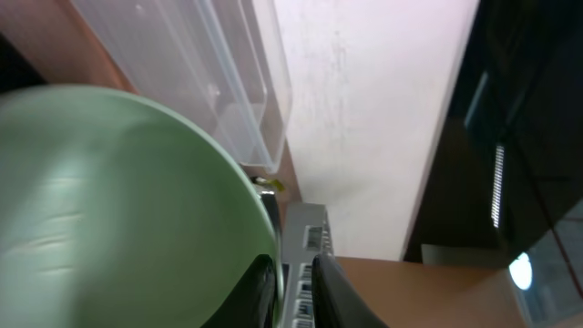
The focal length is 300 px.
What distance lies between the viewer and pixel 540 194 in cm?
81.6

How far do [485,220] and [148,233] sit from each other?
1.067 m

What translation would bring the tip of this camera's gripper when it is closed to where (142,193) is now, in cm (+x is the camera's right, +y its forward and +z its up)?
(-6.9, 4.1, 2.0)

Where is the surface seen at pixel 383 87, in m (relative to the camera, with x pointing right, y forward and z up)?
(0.187, 0.610, 0.160)

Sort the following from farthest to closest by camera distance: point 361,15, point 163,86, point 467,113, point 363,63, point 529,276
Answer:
1. point 529,276
2. point 467,113
3. point 363,63
4. point 361,15
5. point 163,86

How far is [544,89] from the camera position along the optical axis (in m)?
0.575

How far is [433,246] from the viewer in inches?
44.21

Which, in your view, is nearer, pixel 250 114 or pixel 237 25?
pixel 250 114

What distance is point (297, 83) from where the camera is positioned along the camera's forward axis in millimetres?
631

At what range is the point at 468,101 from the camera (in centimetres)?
61.2

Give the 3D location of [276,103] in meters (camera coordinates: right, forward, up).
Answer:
(-0.021, 0.373, 0.077)

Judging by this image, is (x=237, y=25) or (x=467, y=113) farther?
(x=467, y=113)

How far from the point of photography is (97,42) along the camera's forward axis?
210 millimetres

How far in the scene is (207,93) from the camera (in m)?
0.228

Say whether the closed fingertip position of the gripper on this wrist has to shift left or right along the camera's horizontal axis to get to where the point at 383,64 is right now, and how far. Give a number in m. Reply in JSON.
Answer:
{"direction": "right", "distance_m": 0.176}

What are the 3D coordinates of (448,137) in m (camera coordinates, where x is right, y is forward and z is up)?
(0.365, 0.693, 0.064)

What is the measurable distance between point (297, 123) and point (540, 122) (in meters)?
0.533

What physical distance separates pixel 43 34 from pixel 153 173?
0.416 feet

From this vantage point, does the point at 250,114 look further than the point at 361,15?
No

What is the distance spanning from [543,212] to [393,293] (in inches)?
23.24

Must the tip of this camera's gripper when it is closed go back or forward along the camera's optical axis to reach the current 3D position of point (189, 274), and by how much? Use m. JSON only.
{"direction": "forward", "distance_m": 0.044}

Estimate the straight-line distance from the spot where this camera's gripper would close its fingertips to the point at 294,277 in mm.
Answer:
615

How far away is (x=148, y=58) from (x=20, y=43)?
69 mm

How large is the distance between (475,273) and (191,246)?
4.371 feet

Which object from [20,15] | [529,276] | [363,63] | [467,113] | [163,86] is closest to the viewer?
[20,15]

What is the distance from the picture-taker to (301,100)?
664mm

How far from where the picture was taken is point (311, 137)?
0.751 meters
